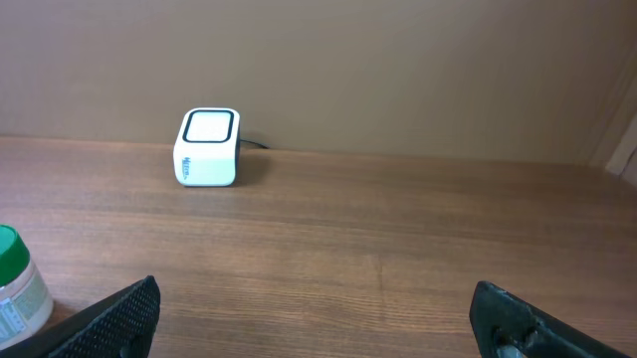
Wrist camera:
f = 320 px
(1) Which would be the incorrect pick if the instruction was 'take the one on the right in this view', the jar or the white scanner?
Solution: the jar
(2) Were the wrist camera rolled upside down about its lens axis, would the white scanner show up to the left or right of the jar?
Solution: left
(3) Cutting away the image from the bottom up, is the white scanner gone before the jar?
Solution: no
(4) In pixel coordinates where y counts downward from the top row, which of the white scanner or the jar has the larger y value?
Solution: the jar
